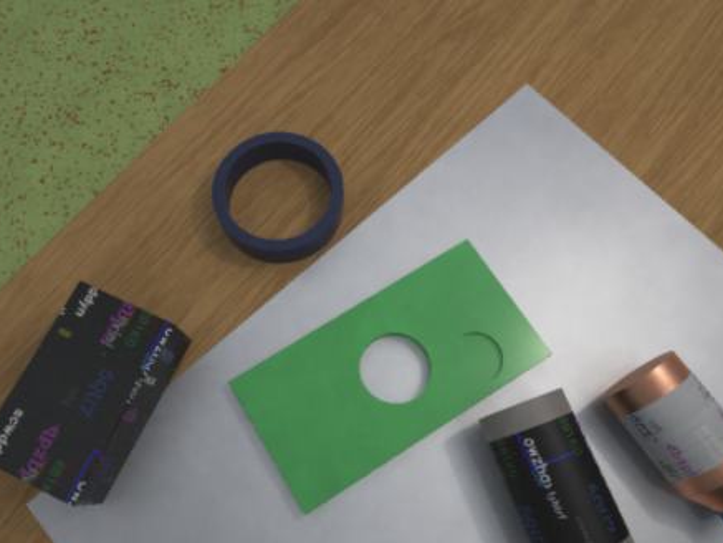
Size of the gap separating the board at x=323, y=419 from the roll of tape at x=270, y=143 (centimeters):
5
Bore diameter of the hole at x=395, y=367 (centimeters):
5
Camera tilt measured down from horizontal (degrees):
69
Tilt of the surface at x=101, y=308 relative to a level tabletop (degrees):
0
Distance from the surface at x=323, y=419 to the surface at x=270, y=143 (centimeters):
20
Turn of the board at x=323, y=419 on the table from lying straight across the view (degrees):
33
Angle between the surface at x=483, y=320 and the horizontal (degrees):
0
